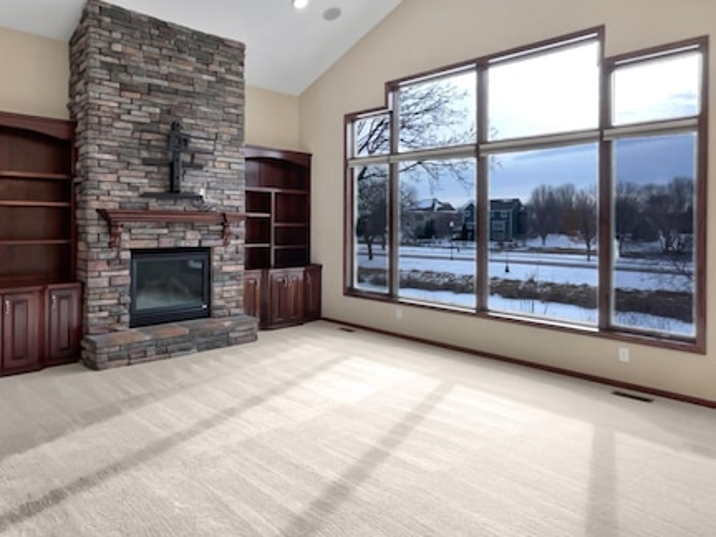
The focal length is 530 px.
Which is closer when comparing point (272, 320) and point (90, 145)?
point (90, 145)

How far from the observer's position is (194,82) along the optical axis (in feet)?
20.3

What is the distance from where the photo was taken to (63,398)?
4.16m

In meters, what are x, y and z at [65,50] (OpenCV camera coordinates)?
(-3.25, -2.41, 5.68)

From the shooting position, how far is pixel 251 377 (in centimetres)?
496

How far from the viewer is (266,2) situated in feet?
19.9

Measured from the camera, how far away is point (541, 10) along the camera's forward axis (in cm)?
552

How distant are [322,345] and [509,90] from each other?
3493 millimetres

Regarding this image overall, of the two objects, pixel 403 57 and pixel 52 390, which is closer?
pixel 52 390

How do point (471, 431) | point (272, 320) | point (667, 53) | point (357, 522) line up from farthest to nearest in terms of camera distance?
point (272, 320), point (667, 53), point (471, 431), point (357, 522)

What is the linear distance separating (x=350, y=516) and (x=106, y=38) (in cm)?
521

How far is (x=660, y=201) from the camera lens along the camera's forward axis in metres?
4.88

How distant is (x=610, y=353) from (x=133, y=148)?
17.1 feet

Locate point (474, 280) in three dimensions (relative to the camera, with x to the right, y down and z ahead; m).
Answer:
(1.31, 0.15, 6.26)

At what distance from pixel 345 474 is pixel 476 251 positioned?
12.3 feet

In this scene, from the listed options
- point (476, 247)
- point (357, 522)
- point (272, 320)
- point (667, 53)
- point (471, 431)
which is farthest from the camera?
point (272, 320)

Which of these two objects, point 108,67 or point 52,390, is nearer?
point 52,390

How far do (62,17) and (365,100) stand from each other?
3722mm

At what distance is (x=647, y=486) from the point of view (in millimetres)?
3089

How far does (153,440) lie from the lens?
3.41 metres

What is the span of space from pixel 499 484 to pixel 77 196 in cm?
495

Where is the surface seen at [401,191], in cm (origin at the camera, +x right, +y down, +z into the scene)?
(54, -99, 706)

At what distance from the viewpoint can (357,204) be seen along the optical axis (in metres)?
7.62
